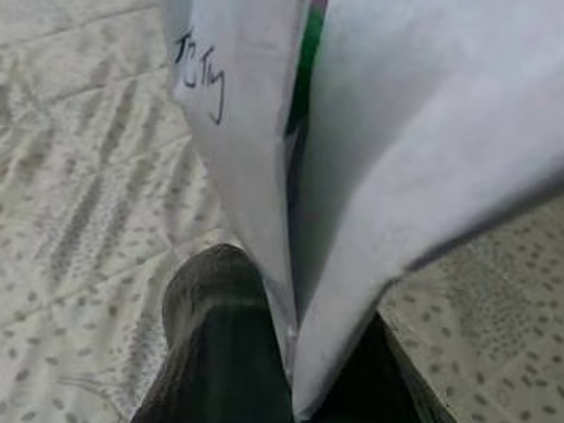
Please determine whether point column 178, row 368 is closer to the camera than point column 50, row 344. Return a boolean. True
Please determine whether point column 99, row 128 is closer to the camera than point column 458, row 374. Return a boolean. False
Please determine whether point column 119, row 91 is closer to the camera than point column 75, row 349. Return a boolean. False
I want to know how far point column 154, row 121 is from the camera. 55.8cm.
